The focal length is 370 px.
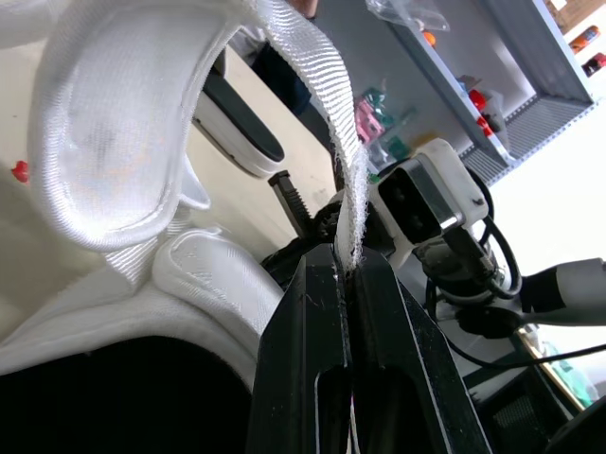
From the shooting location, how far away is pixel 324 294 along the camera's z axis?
0.068 meters

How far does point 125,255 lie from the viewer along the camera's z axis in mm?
103

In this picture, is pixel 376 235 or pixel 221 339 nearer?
pixel 221 339

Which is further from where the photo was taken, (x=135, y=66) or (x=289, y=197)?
(x=289, y=197)

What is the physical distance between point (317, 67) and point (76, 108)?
0.182 ft

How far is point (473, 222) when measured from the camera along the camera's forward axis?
0.188m

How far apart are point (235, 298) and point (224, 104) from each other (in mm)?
302

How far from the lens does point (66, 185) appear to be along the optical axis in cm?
8.7

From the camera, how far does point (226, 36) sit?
10.6cm

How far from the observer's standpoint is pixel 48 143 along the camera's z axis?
0.081 m

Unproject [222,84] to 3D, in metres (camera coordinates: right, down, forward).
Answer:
(-0.090, -0.156, 0.406)

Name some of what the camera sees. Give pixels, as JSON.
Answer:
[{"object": "white webbing strap", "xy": [323, 104]}]

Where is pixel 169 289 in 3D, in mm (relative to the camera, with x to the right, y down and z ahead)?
(-36, 17, 98)

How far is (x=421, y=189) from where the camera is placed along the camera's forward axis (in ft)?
0.614

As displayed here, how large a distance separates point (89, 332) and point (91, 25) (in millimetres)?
67

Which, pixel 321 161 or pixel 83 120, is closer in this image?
pixel 83 120

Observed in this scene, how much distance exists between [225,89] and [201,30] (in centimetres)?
33.0

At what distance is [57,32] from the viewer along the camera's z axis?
72mm
